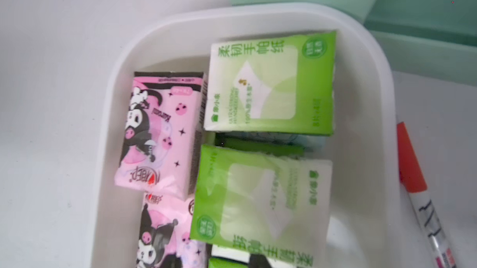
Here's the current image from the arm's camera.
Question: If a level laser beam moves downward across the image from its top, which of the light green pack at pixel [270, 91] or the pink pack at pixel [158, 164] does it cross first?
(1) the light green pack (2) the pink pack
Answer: 1

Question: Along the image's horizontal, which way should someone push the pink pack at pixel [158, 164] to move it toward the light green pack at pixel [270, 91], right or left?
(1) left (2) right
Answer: 2

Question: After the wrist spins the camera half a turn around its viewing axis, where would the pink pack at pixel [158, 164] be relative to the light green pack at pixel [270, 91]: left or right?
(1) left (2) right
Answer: 2

